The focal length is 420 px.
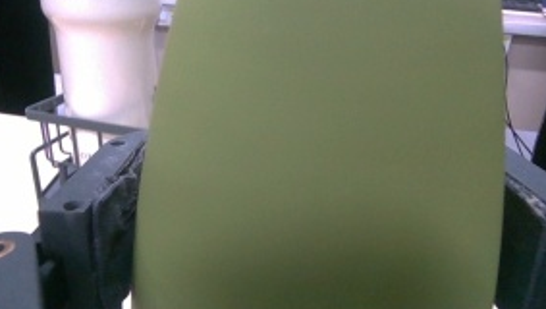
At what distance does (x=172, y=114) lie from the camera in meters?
0.062

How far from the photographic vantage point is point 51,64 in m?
1.446

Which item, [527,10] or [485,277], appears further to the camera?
[527,10]

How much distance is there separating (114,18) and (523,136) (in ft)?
5.438

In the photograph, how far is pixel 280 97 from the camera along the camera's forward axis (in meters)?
0.055

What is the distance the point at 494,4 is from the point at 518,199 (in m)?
0.037

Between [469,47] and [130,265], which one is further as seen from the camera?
[130,265]

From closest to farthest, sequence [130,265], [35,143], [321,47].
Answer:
[321,47] < [130,265] < [35,143]

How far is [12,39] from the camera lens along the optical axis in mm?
1392

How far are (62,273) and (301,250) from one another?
41 mm

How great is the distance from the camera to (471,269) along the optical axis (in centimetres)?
6.3

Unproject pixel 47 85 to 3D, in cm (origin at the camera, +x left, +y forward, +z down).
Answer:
(81.6, 147.2, -24.7)

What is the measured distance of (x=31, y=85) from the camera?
1468 millimetres

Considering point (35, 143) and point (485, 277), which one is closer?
point (485, 277)

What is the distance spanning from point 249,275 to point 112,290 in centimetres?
3.1

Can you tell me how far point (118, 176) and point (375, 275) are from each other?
0.159 feet

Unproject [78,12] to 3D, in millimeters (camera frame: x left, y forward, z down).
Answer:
(151, 312, -110)

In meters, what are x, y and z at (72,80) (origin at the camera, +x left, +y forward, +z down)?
(0.173, 0.352, -0.064)

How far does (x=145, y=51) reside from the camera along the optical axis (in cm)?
36.1

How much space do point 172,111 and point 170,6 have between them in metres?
1.683

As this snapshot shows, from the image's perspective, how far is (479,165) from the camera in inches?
2.34

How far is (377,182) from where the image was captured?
0.186 feet

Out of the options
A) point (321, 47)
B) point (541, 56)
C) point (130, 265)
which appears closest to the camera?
point (321, 47)
